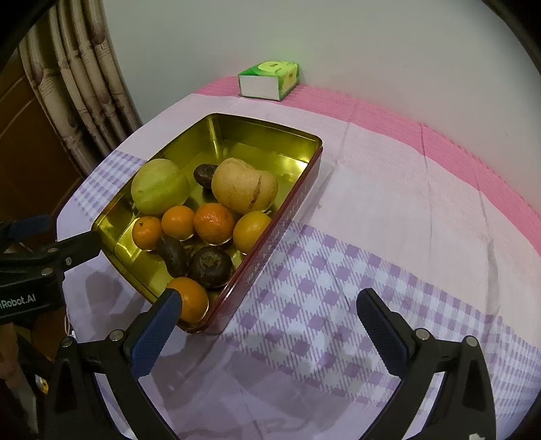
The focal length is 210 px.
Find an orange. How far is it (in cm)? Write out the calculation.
Pixel: (213, 220)
Edge pixels: (203, 205), (226, 241)
Size in pixels = sqrt((226 - 203)^2 + (241 - 205)^2) = 43 px
Actual size ≈ 4.1 cm
Distance from the camera = focal length * actual size / size in pixels = 210 * 4.1 / 43 = 20.0 cm
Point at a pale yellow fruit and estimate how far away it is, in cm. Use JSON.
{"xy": [243, 188], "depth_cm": 17.8}
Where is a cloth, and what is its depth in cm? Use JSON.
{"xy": [401, 213], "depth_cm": 22.0}
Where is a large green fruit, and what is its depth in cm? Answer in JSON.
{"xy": [160, 187], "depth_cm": 18.5}
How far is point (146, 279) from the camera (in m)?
0.189
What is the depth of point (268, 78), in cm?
33.6
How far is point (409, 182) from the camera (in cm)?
24.7
